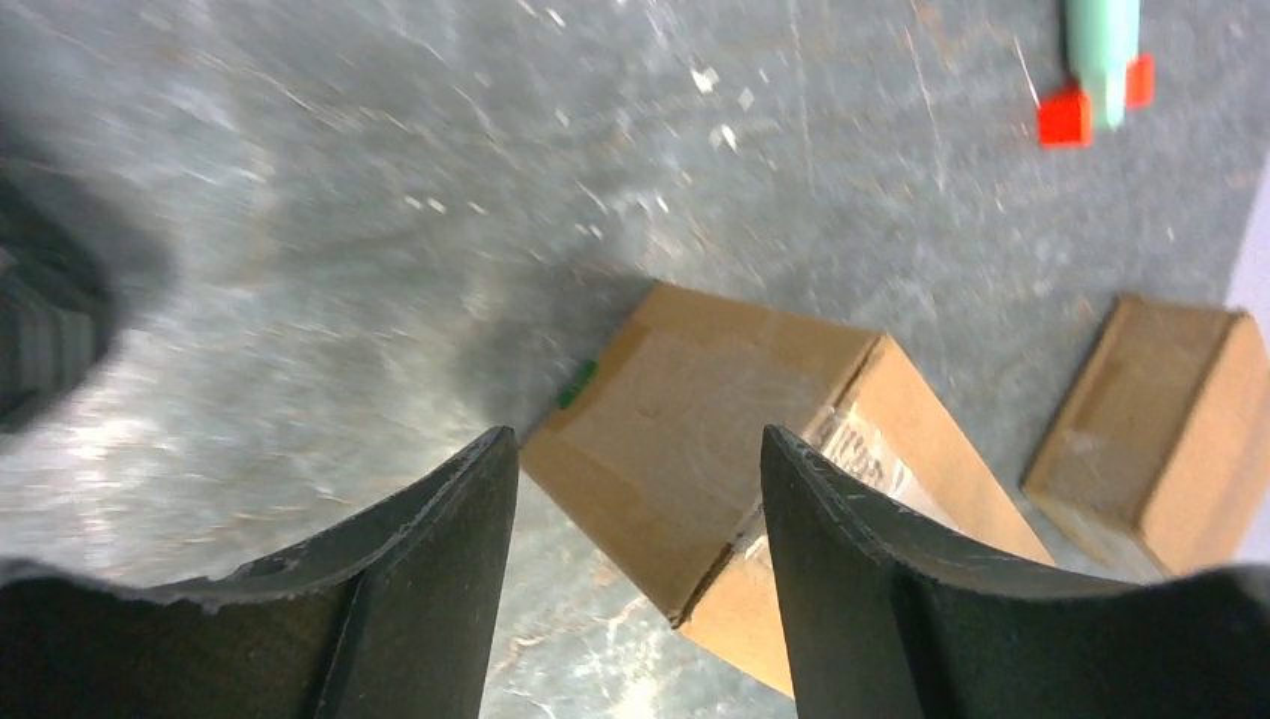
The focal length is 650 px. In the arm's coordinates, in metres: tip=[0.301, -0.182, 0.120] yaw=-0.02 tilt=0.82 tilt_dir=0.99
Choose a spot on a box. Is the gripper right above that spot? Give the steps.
Box: pixel (716, 367)
Going straight down, the gripper lands at: (494, 357)
Error right in the picture ~ 0.050 m
Error up in the picture ~ 0.004 m
Picture right, in the arm's axes = (cos(yaw), sin(yaw)) = (cos(-0.02), sin(-0.02)) = (1.000, -0.020)
Picture up, in the arm's axes = (-sin(yaw), cos(yaw)) = (0.020, 1.000)
Move = error right * picture right + error up * picture up = 0.050 * (1.000, -0.020) + 0.004 * (0.020, 1.000) = (0.050, 0.003) m
Target = tip + move = (0.301, -0.182) + (0.050, 0.003) = (0.351, -0.179) m
Length of the move = sqrt(0.050**2 + 0.003**2) = 0.050 m
Lined up (within 0.02 m)? 0.050 >= 0.02, so no
